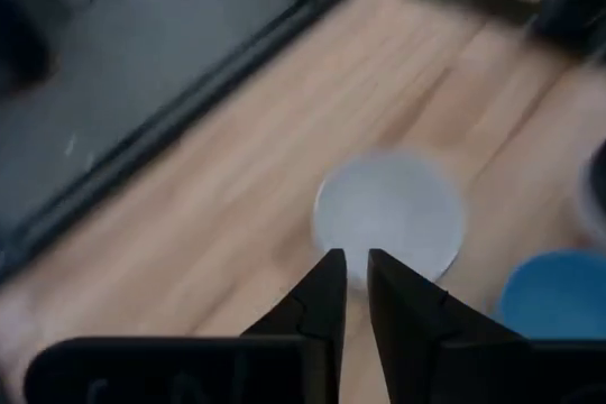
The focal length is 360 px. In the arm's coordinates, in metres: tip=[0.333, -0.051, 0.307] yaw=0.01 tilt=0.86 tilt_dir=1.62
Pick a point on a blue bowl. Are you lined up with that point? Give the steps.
Blue bowl: at (575, 297)
Spot straight below the gripper: (353, 370)
Error right in the image ≈ 0.234 m
Error up in the image ≈ 0.063 m
Image right, in the arm's axes = (cos(yaw), sin(yaw)) = (cos(0.01), sin(0.01)) = (1.000, 0.010)
Image up, in the arm's axes = (-sin(yaw), cos(yaw)) = (-0.010, 1.000)
Move = error right × image right + error up × image up = 0.234 × (1.000, 0.010) + 0.063 × (-0.010, 1.000) = (0.233, 0.065) m
Target = tip + move = (0.333, -0.051) + (0.233, 0.065) = (0.566, 0.014) m
Length of the move = √(0.233² + 0.065²) = 0.242 m
Lined up (within 0.02 m)? 0.242 ≥ 0.02, so no
